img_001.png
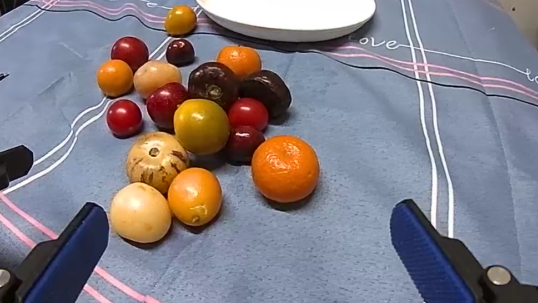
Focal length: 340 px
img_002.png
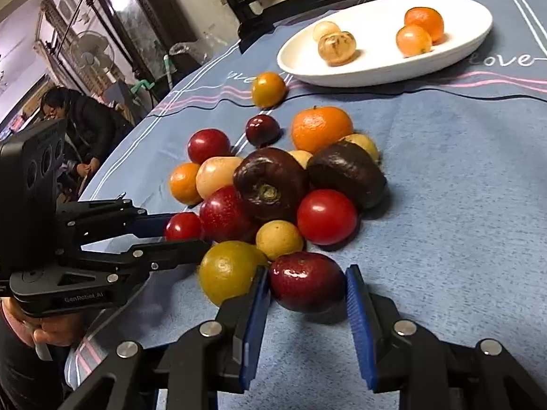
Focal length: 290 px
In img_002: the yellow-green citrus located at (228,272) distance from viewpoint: 133 mm
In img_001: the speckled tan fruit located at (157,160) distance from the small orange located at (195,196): 43 mm
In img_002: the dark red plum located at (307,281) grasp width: 30 mm
